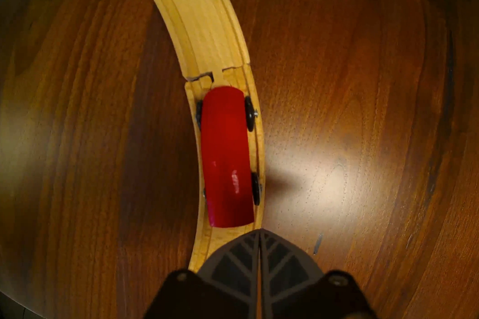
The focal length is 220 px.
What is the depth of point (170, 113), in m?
0.136
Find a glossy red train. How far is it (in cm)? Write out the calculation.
Pixel: (227, 157)
Edge pixels: (224, 85), (238, 226)
Apparent size = √((238 − 224)² + (226 − 85)²) = 142 px
True size ≈ 7.6 cm
Depth = focal length × true size / apparent size = 220 × 7.6 / 142 = 11.8 cm
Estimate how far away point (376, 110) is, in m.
0.144
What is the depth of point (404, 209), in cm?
15.6
